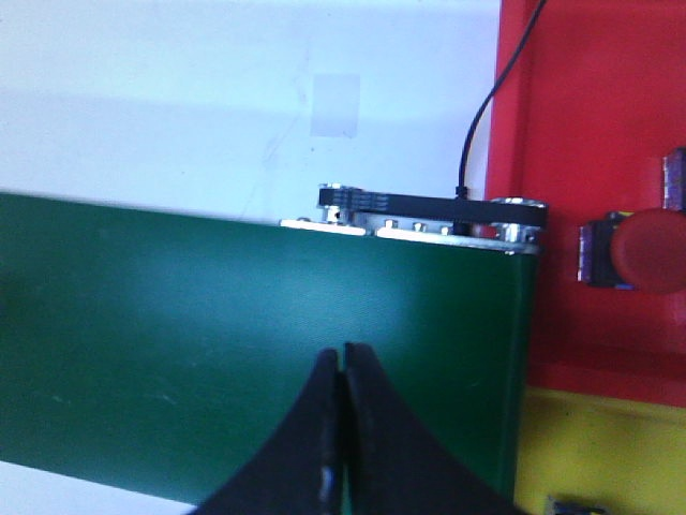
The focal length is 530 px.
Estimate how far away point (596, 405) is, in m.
0.304
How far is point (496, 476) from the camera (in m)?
0.249
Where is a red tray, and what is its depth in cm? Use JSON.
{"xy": [590, 109], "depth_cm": 31.2}
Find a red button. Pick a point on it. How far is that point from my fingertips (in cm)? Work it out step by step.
Where the fingertips would meet: pixel (353, 390), depth: about 11.7 cm
Red button: pixel (649, 241), depth: about 23.3 cm
Forward = object depth - fingertip depth = 23.3 - 11.7 = 11.6 cm
Right of the fingertips: about 13.3 cm
Down from the fingertips: about -3.3 cm
Distance = sqrt(forward^2 + right^2 + down^2) = sqrt(11.6^2 + 13.3^2 + (-3.3)^2) = 18.0 cm
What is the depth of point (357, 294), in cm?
26.1
